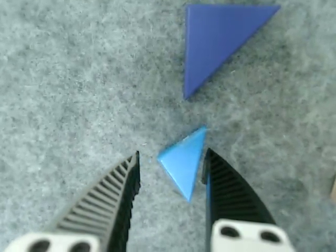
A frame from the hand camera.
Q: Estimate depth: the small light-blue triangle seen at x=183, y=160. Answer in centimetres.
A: around 14.1 centimetres
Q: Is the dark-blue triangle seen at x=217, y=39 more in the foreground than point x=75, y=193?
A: yes
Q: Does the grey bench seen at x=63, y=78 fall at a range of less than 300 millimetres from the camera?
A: yes
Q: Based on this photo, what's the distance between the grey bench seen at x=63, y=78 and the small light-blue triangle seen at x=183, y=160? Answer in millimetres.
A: around 85 millimetres
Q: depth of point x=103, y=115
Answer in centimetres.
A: around 14.3 centimetres
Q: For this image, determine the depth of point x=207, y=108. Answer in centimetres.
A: around 14.3 centimetres
